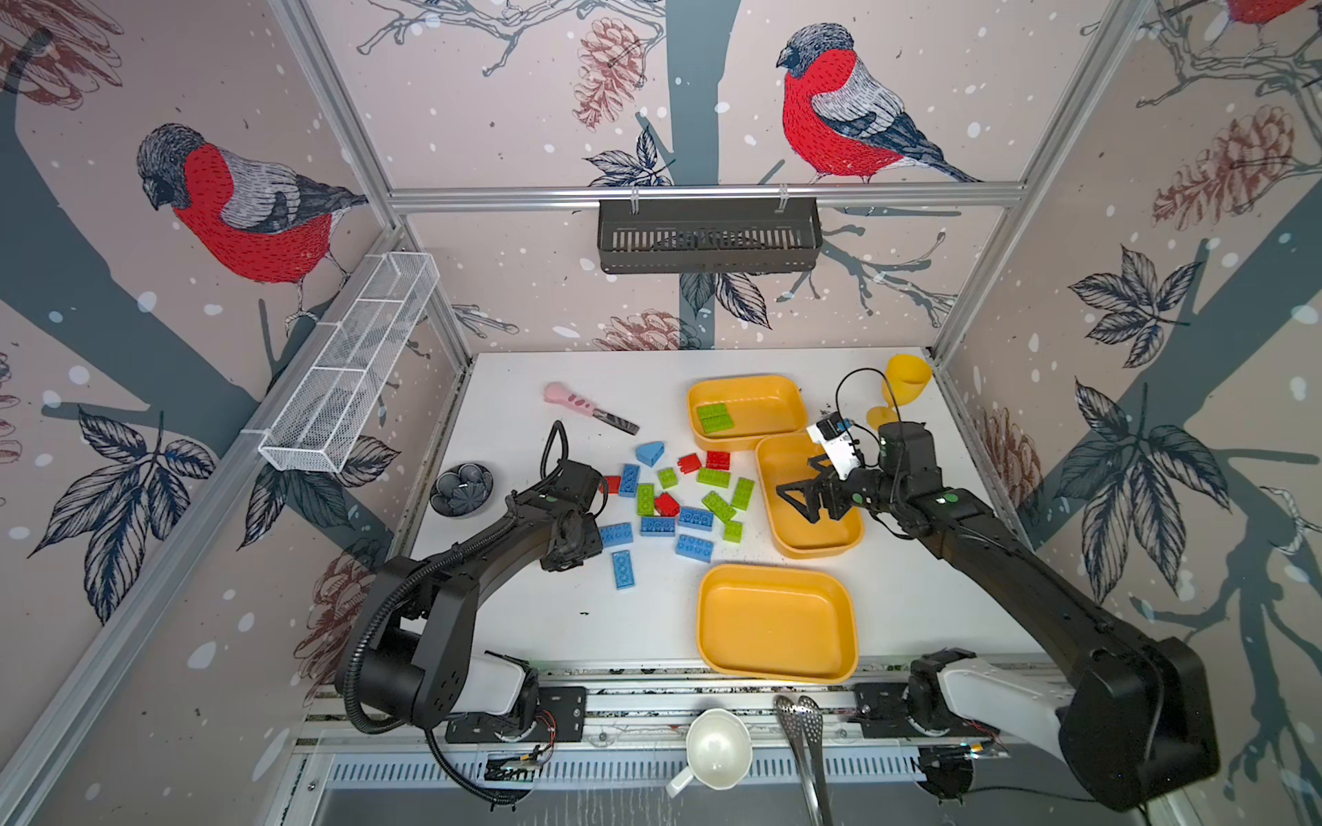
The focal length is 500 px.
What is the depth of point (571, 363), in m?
1.277
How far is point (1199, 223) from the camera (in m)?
0.635
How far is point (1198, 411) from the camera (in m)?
0.640
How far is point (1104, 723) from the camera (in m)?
0.401
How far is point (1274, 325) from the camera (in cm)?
54.9
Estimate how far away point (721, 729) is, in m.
0.708
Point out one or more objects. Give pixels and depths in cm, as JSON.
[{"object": "blue brick bottom vertical", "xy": [622, 564], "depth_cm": 89.9}, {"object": "green brick", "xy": [744, 489], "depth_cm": 100.2}, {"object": "red tall brick", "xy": [667, 507], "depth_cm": 95.7}, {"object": "white measuring cup", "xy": [719, 748], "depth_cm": 70.9}, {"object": "green brick", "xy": [722, 480], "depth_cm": 100.7}, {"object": "blue brick", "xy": [690, 546], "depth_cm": 91.0}]
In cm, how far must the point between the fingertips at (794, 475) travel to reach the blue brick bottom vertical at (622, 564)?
34.5
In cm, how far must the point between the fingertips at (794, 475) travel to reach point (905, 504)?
21.5
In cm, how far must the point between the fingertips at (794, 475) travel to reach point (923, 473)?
22.2
